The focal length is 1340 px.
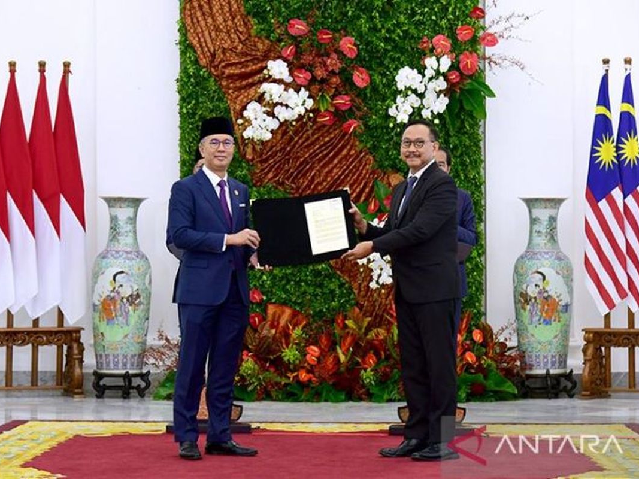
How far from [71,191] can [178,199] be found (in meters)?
3.79

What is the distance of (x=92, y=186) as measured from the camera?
1073cm

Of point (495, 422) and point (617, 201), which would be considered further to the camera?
point (617, 201)

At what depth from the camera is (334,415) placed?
8945mm

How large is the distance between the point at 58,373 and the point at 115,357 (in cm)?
63

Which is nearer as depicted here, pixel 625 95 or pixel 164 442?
pixel 164 442

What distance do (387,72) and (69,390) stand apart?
3420mm

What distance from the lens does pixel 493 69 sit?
1062cm

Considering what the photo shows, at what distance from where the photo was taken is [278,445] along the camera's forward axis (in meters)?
7.18

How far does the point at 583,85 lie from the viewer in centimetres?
1069

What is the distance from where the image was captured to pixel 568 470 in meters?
6.15

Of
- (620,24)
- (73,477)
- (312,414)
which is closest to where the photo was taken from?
(73,477)

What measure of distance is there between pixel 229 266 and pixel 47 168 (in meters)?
3.99

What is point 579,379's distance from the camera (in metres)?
10.4

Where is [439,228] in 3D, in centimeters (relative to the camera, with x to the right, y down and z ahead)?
(59, -5, 651)

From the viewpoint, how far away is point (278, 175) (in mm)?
10417

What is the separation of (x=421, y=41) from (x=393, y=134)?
742 millimetres

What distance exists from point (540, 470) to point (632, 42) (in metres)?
5.39

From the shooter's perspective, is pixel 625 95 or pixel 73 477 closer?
pixel 73 477

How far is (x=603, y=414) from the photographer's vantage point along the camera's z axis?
8928mm

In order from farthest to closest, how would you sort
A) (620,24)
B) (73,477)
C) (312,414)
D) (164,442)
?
(620,24)
(312,414)
(164,442)
(73,477)

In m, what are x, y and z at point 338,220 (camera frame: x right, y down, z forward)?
(0.09, -0.10, 6.68)

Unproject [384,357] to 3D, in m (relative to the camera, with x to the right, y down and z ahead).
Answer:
(0.49, 0.88, 9.96)
